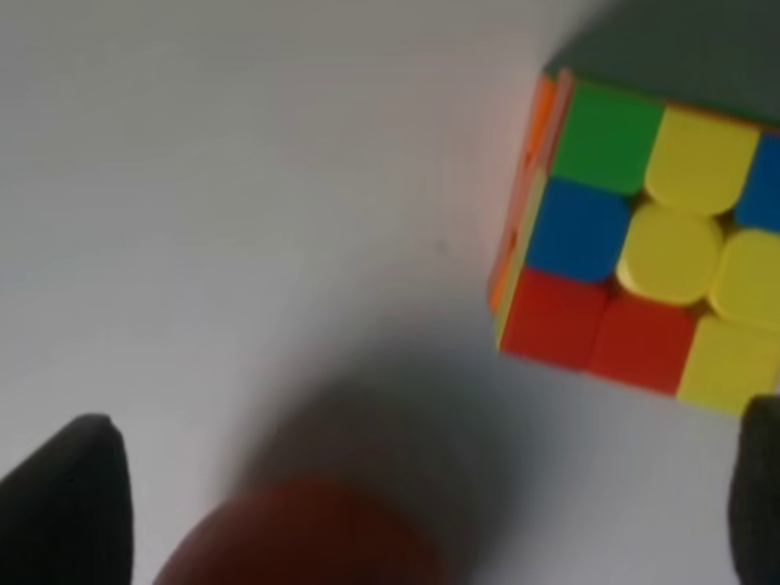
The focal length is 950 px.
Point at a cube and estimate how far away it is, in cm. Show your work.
Pixel: (669, 246)
Endpoints: (624, 382), (699, 109)
Size in pixels = √((699 − 624)² + (382 − 109)²) = 283 px
Real size ≈ 5.8 cm
Depth = focal length × real size ÷ size in pixels = 950 × 5.8 ÷ 283 = 19.5 cm
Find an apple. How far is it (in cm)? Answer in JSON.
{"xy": [301, 546], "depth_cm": 20.6}
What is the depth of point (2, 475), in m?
0.28
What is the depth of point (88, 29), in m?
0.25
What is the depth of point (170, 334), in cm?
26.4
